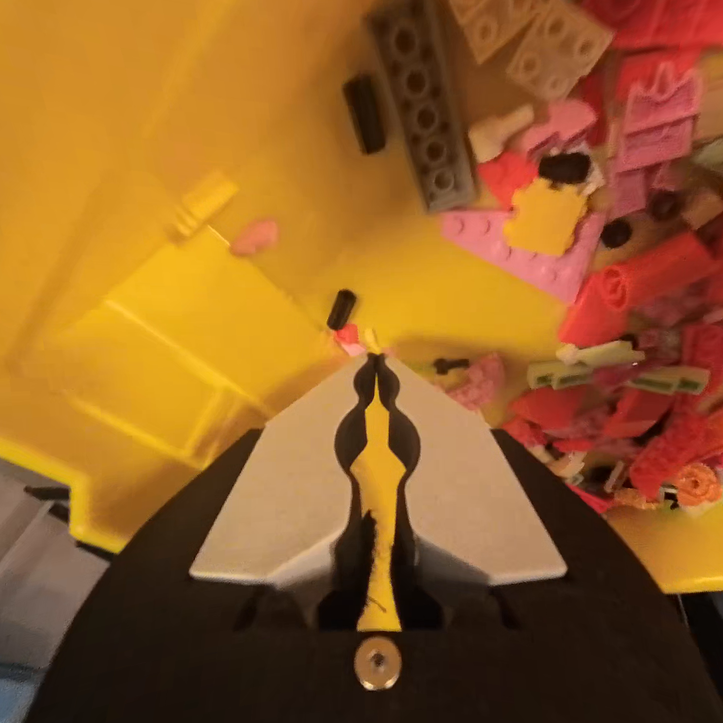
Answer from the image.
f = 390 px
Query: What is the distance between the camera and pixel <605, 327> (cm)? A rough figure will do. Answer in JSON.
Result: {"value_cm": 13}
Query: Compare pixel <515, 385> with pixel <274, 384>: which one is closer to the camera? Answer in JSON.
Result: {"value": "pixel <274, 384>"}
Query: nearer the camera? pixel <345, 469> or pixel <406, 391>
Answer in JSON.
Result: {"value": "pixel <345, 469>"}
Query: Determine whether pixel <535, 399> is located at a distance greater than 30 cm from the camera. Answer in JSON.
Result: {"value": false}
